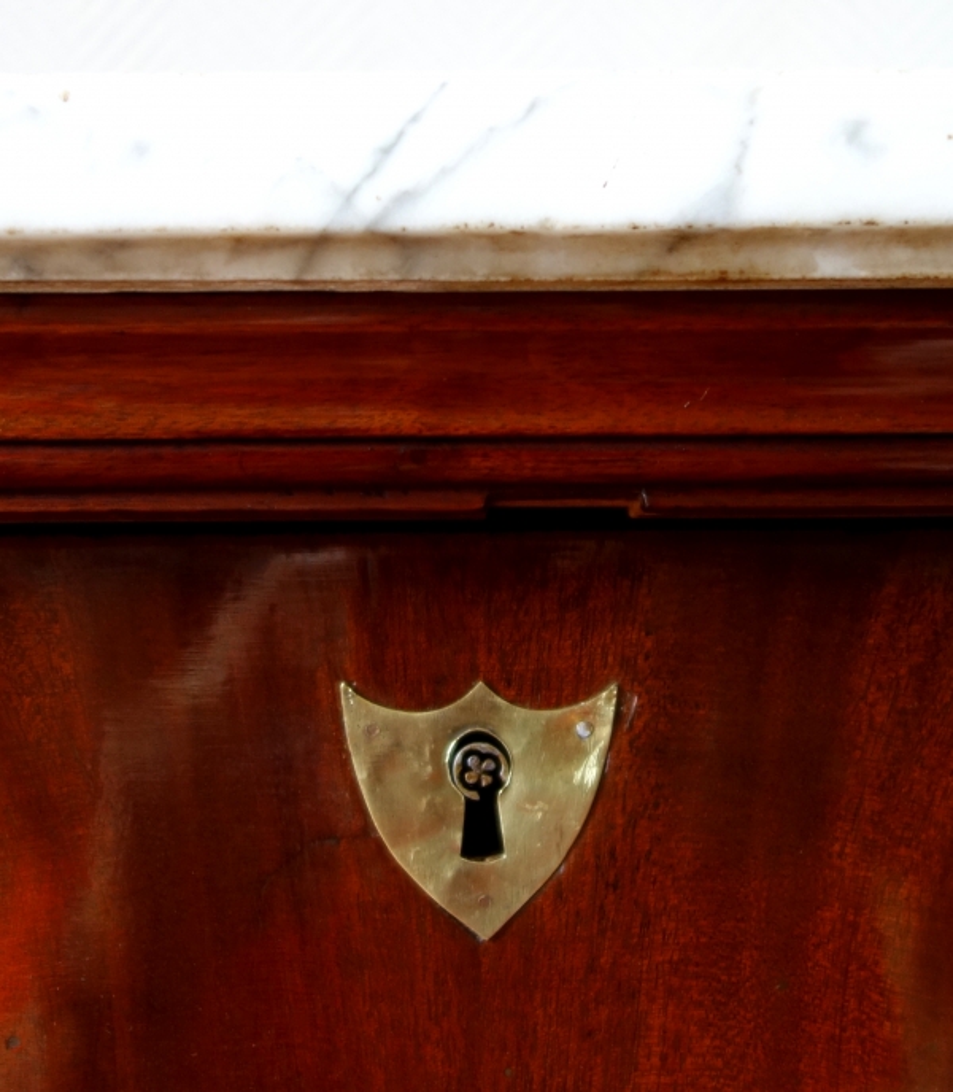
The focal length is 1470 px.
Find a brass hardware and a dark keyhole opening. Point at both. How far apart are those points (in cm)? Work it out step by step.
Brass hardware: at (483, 778), depth ≈ 22.1 cm
Dark keyhole opening: at (480, 792), depth ≈ 22.3 cm
Gap across the image ≈ 0.3 cm
Depth gap = 22.3 − 22.1 = 0.2 cm
Straight-line distance = √(gap across the image² + depth gap²) = √(0.3² + 0.2²) = 0.4 cm
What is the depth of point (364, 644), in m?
0.219
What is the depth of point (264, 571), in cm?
21.7
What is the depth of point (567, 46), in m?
0.223
